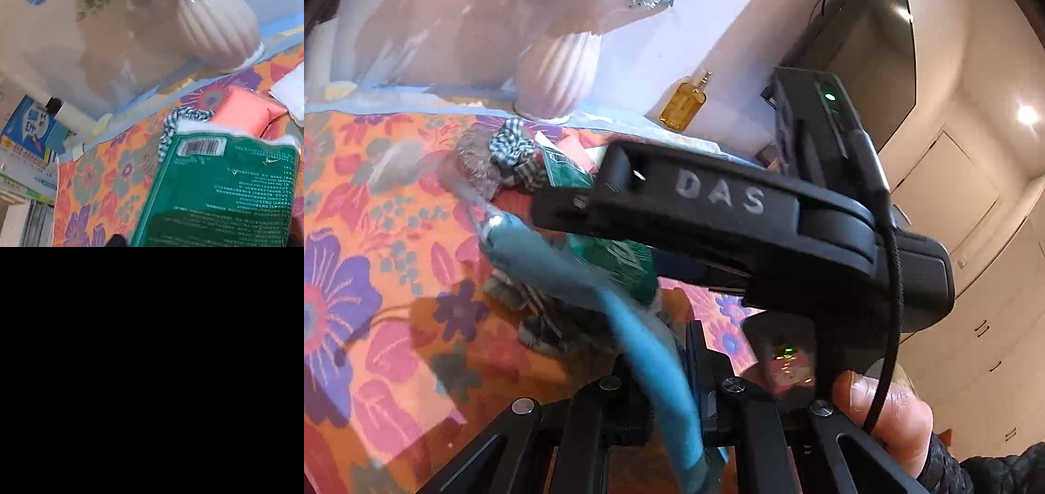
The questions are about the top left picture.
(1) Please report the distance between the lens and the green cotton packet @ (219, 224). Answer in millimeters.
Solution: 87 millimeters
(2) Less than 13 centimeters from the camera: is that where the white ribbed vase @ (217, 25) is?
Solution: no
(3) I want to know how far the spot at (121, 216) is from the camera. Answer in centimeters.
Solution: 22.3 centimeters
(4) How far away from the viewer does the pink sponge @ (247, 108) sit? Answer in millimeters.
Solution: 150 millimeters
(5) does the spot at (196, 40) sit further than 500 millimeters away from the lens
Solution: no
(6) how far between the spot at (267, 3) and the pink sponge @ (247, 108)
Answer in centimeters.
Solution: 24.1 centimeters
